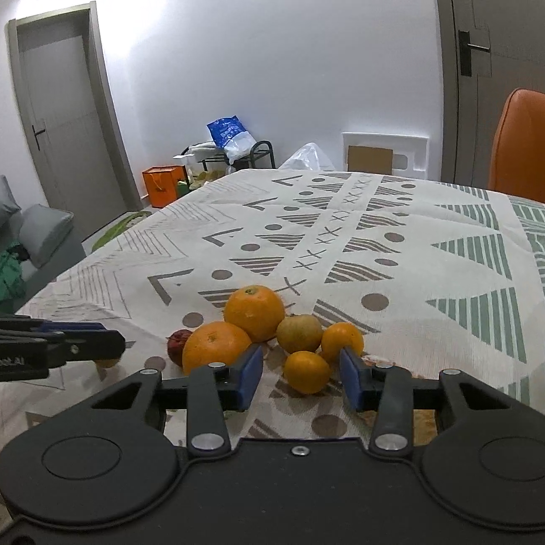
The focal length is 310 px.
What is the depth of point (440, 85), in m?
1.194
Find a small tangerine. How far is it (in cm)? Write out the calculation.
Position in the image: (306, 372)
Edge pixels: (284, 363), (329, 381)
Apparent size = √((329 − 284)² + (381 − 363)²) = 48 px
True size ≈ 2.7 cm
Distance from the camera = focal length × true size ÷ apparent size = 310 × 2.7 ÷ 48 = 17.4 cm
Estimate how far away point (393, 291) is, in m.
0.222
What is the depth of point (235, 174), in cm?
52.0
